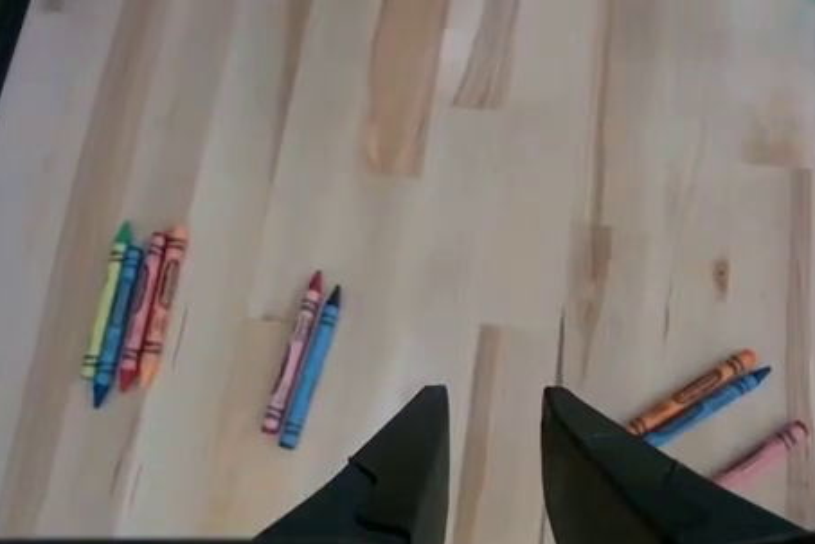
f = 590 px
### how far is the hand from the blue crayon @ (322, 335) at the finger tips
~0.223 metres.

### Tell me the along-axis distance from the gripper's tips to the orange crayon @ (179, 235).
~0.236 metres.

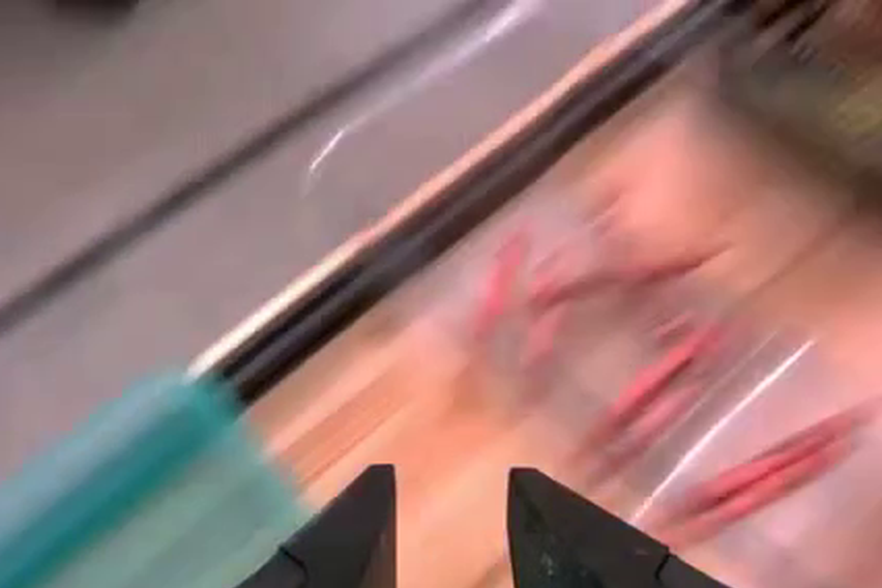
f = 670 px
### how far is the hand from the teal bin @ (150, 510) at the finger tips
~0.230 metres.

